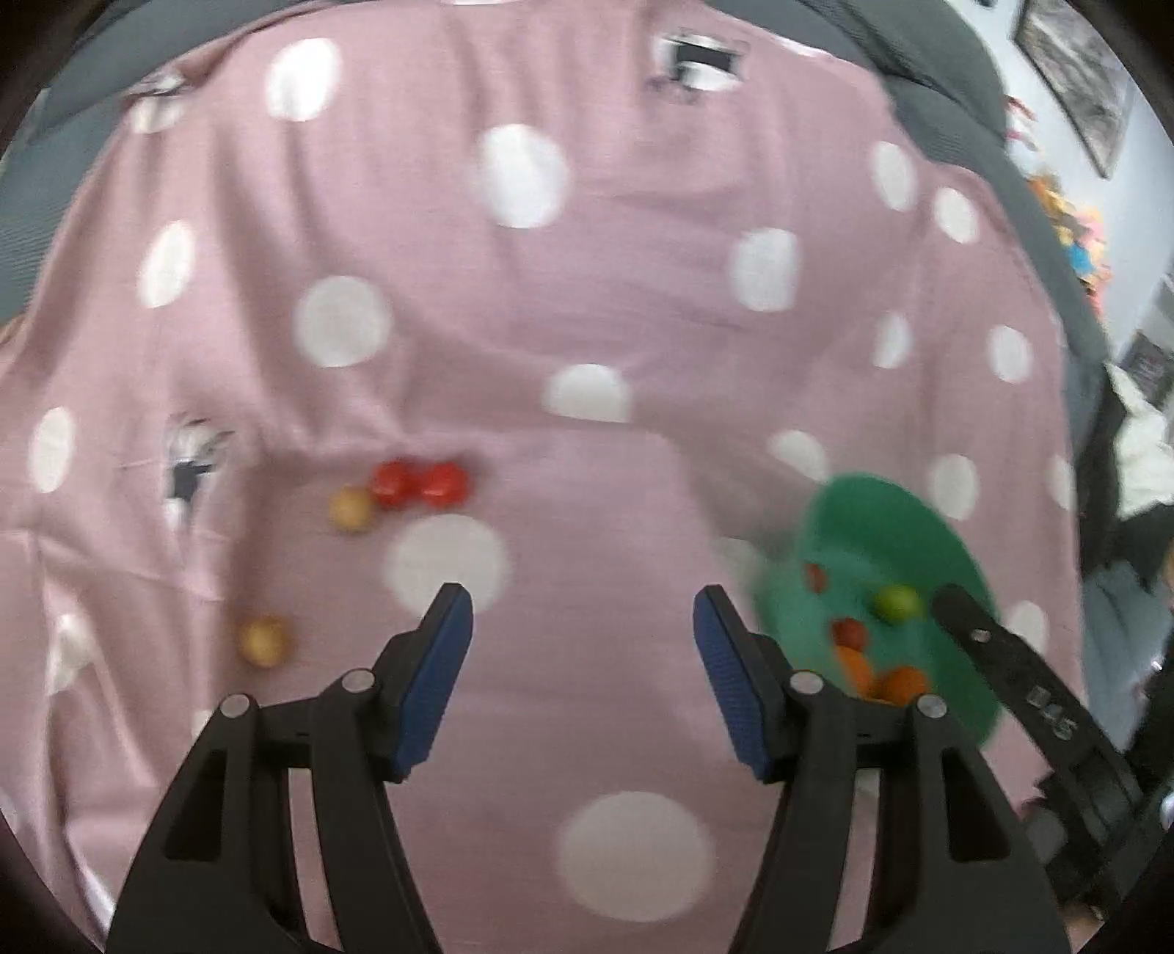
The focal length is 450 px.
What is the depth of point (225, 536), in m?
0.18
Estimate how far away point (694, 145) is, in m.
0.24
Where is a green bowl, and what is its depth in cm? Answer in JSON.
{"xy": [874, 538], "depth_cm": 29.1}
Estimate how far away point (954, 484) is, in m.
0.36
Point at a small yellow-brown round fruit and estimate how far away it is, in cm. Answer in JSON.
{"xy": [352, 505], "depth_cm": 23.2}
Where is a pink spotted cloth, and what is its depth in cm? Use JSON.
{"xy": [385, 230], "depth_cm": 25.1}
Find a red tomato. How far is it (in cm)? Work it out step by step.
Position in the image: (446, 488)
Edge pixels: (445, 462), (445, 508)
Apparent span = 508 − 462 = 46 px
Real span ≈ 2.8 cm
Depth = focal length × real span ÷ apparent span = 450 × 2.8 ÷ 46 = 27.4 cm
